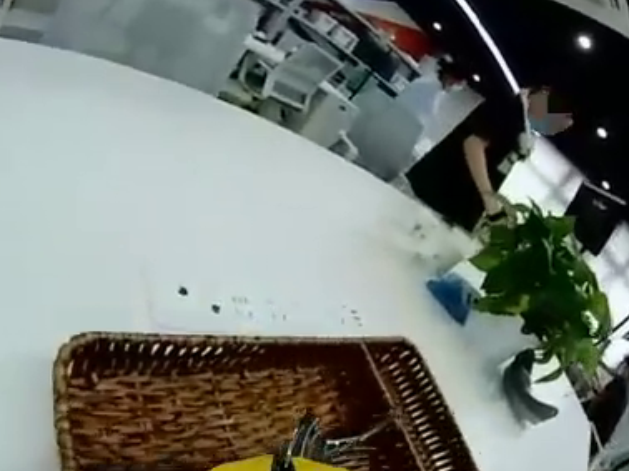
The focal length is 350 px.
Compute the depth of the spot at pixel [510, 312] in camera coordinates. (in inches) Answer in JSON.
=> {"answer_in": 21.7}
Find the depth of the spot at pixel [115, 312]. (in inches) Answer in JSON.
=> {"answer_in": 9.0}
How far is the spot at pixel [50, 34] from the spot at pixel [471, 433] in inches? Answer in JSON.
=> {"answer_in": 42.5}
depth of the spot at pixel [471, 433]
(in inches) Answer in JSON.
=> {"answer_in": 16.4}
